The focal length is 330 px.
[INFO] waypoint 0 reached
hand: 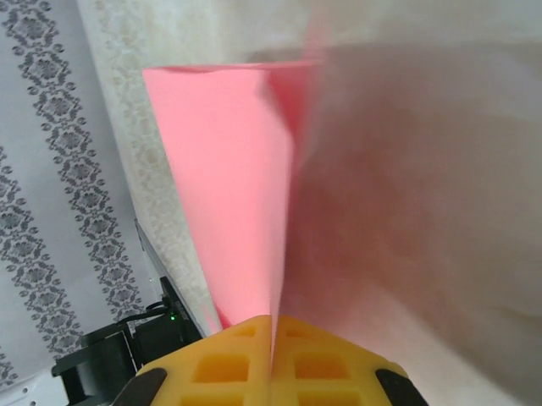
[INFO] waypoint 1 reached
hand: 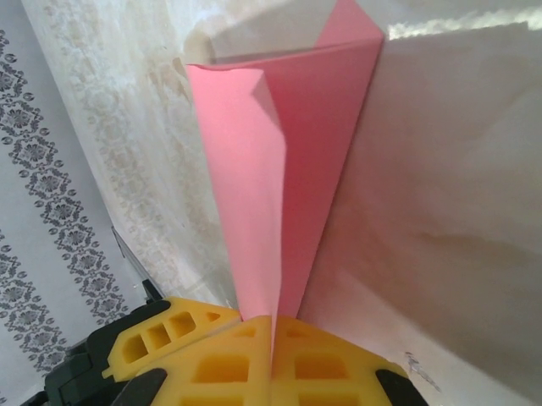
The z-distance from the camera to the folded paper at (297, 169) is 8 cm.
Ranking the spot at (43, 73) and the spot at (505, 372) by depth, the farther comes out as the spot at (43, 73).
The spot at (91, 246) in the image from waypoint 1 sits 66 cm from the camera.
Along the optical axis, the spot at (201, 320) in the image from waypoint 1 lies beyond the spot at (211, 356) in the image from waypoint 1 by 9 cm.
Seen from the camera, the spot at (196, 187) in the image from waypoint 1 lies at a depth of 18 cm.
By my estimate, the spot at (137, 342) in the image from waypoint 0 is 41 cm from the camera.
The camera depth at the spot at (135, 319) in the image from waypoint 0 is 42 cm.
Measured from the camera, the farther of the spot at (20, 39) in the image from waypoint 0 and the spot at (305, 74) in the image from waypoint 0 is the spot at (20, 39) in the image from waypoint 0.
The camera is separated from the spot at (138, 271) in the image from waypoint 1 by 58 cm.
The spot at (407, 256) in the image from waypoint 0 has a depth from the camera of 9 cm.
